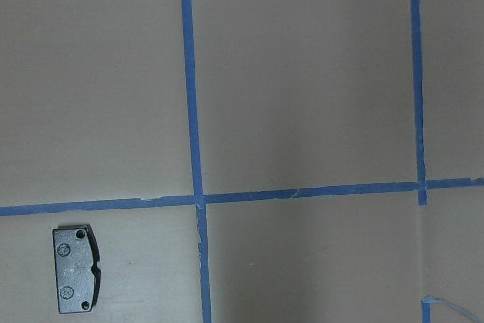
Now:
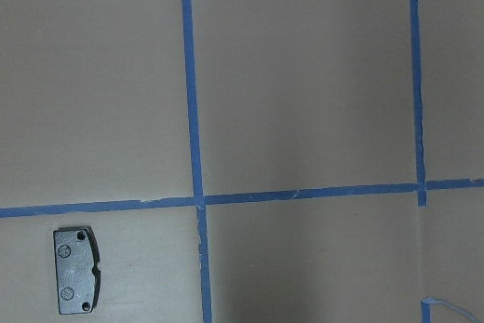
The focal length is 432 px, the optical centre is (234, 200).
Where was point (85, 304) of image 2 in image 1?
[84, 303]
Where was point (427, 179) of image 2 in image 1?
[428, 178]
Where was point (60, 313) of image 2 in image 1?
[60, 312]
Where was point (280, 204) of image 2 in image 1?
[280, 203]
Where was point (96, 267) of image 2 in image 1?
[95, 266]
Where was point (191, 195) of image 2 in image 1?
[191, 193]
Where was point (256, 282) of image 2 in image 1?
[256, 281]
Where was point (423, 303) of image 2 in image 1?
[423, 303]
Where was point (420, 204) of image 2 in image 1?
[420, 203]
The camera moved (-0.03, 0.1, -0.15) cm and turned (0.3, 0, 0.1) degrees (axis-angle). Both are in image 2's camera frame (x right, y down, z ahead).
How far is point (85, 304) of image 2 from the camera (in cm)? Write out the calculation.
Same point in image 1: (84, 303)
Lens distortion: small
Corrected for the turn = (84, 303) rotated by (-0.3, 0, -0.1) degrees = (84, 306)
Shift in y = 306 − 304 = 2 px, too small to triangulate
Depth ≈ 45.8 cm
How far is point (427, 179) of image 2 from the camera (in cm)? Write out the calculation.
Same point in image 1: (428, 178)
Lens distortion: small
Corrected for the turn = (428, 178) rotated by (-0.3, 0, -0.1) degrees = (428, 180)
Shift in x = 428 − 427 = 1 px, too small to triangulate
Depth ≈ 47.2 cm
